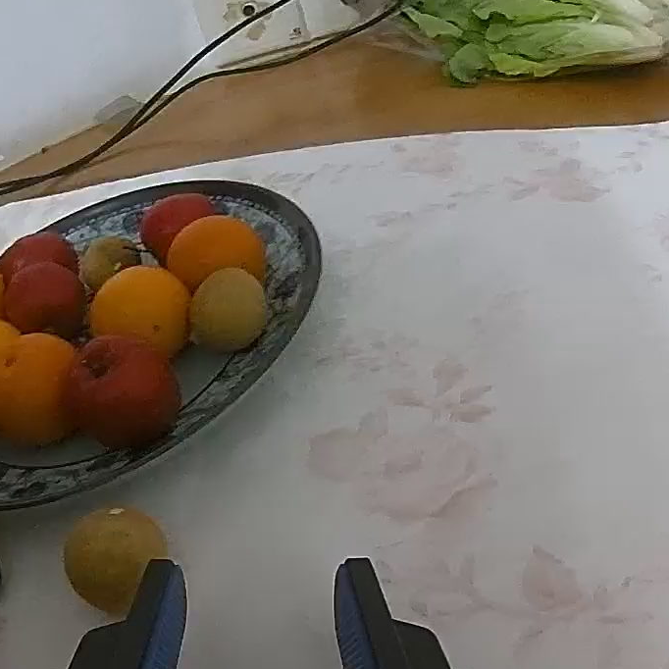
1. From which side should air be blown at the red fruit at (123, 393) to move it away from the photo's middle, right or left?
right
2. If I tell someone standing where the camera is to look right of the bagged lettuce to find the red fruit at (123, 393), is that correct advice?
no
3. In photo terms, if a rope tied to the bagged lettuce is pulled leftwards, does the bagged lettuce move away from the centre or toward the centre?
toward the centre
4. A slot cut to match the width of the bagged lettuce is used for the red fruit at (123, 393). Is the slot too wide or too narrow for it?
too wide
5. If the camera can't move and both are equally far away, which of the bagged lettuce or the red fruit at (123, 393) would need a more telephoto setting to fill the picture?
the red fruit
